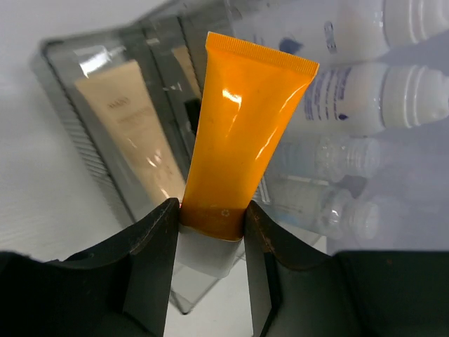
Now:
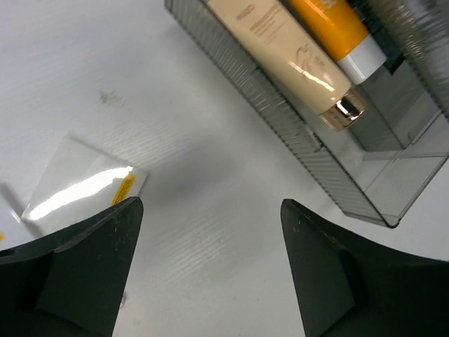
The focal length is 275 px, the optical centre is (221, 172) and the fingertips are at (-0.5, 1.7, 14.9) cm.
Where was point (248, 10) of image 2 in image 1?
[120, 103]
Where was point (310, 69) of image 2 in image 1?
[159, 174]
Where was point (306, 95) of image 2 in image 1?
[150, 192]
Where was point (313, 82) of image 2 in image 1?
[157, 186]
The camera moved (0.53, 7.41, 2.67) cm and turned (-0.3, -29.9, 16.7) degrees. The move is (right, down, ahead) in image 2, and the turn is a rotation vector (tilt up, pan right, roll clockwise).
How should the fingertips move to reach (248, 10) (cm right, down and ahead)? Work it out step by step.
In image 1: (120, 103)
Lens distortion: small
Corrected for the turn = (120, 103) rotated by (0.3, 29.9, -16.7) degrees = (251, 115)
Shift in y = 115 - 10 = 105 px
Pixels from centre = 115 - 172 = -57 px
Depth = (focal length · move down - pixels from centre · move ahead) / shift = (275 · 7.41 - (-57) · 2.67) / 105 = (2037.75 - (-152.19)) / 105 = 2189.94 / 105 = 20.9 cm
Right of the camera ≈ 2.1 cm
Down from the camera ≈ -12.5 cm
From the fingertips = (right, down, depth) - fingertips = (2.1, -12.5, 20.9) - (-0.5, 1.7, 14.9) = (2.6, -14.2, 6.0) cm
Between the fingers? no
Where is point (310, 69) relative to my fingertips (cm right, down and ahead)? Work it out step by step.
In image 1: (159, 174)
Lens distortion: small
Corrected for the turn = (159, 174) rotated by (0.3, 29.9, -16.7) degrees = (307, 169)
Shift in y = 169 - 69 = 100 px
Pixels from centre = 169 - 172 = -3 px
Depth = (focal length · move down - pixels from centre · move ahead) / shift = (275 · 7.41 - (-3) · 2.67) / 100 = (2037.75 - (-8.01)) / 100 = 2045.76 / 100 = 20.5 cm
Right of the camera = (x - centre x) · depth / focal length = (310 - 221) · 20.5 / 275 = 6.6 cm
Down from the camera = (y - centre y) · depth / focal length = (69 - 172) · 20.5 / 275 = -7.7 cm
From the fingertips = (right, down, depth) - fingertips = (6.6, -7.7, 20.5) - (-0.5, 1.7, 14.9) = (7.1, -9.4, 5.6) cm
Between the fingers? no
